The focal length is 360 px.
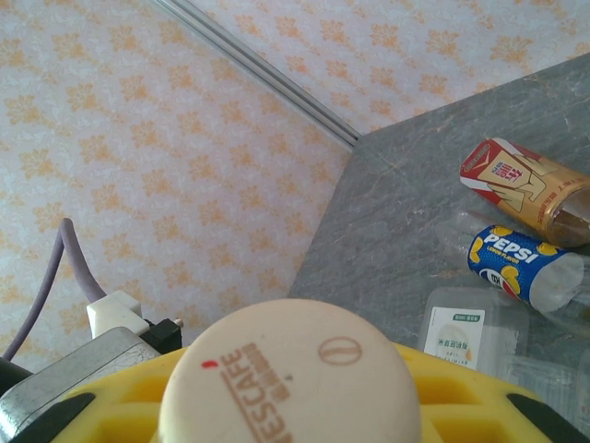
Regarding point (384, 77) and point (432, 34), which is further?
point (384, 77)

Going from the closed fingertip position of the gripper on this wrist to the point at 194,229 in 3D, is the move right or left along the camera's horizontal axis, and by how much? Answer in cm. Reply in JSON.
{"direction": "left", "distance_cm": 21.5}

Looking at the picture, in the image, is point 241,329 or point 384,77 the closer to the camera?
point 241,329

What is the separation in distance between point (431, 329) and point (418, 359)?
0.322m

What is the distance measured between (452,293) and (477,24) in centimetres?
37.6

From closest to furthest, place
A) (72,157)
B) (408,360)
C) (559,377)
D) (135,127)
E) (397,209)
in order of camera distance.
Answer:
(408,360)
(559,377)
(397,209)
(72,157)
(135,127)

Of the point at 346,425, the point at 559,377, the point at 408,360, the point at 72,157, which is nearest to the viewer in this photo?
the point at 346,425

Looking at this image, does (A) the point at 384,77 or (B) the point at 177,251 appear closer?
(A) the point at 384,77

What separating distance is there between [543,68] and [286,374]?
0.600 m

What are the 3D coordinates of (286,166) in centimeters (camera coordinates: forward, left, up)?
(83.6, 2.9, 12.0)

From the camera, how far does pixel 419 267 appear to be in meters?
0.496

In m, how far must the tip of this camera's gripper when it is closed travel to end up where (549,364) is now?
0.312

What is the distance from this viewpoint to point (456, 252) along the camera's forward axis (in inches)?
15.43

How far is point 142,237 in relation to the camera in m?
0.697

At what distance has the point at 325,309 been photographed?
2.67 inches

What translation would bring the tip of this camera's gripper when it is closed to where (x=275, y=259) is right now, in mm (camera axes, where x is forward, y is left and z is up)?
(725, 54, -58)

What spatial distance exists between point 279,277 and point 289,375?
2.535ft

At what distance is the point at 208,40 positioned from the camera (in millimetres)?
752

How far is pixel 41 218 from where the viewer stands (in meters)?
0.623

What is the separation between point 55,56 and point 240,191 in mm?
412

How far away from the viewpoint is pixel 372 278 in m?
0.567

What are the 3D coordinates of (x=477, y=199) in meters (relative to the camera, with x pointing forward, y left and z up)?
(0.468, -0.234, 0.024)

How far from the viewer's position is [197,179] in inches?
29.40

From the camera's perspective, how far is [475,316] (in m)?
0.334

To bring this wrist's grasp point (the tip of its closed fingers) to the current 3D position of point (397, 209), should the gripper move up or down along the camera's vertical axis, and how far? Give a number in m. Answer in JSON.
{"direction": "up", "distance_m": 0.049}

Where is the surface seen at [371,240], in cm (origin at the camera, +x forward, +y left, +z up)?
(61.8, -12.4, -3.8)

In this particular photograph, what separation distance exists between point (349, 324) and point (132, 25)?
0.815 metres
